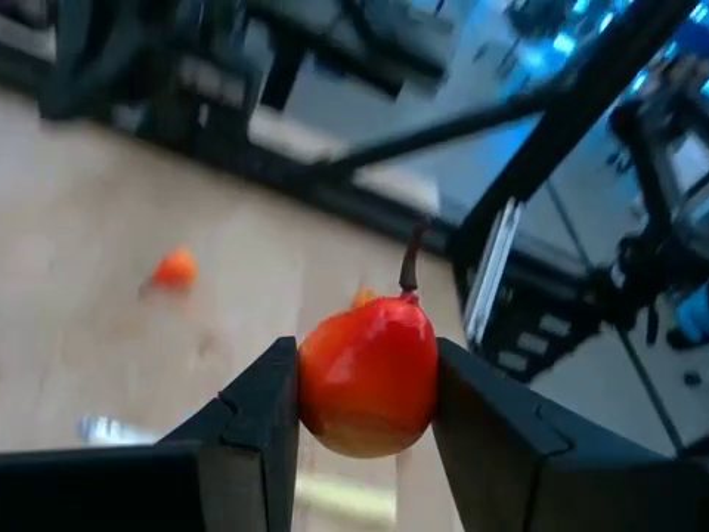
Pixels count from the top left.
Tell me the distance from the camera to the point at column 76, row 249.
0.367 meters or so.
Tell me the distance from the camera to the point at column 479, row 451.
0.077 meters or so.
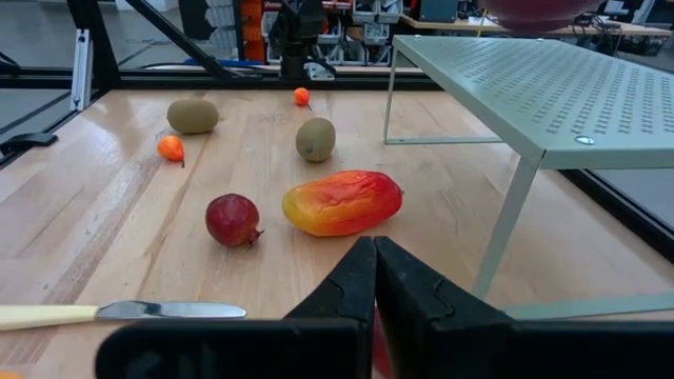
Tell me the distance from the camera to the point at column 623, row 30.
2.429 meters or so.
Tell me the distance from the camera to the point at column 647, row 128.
0.212 meters or so.
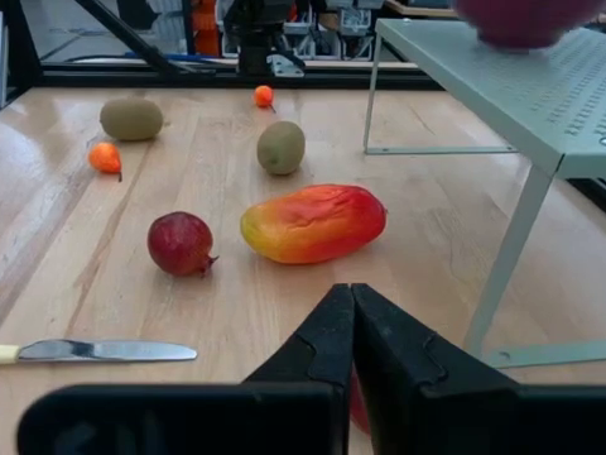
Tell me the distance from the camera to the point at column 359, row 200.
0.337 meters or so.
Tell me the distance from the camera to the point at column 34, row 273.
0.322 meters or so.
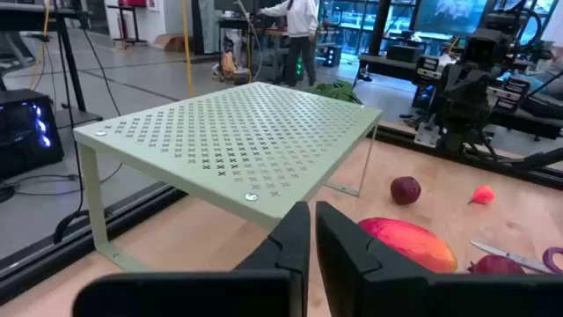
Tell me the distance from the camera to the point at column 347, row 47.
4.773 meters or so.
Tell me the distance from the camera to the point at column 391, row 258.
0.063 meters or so.
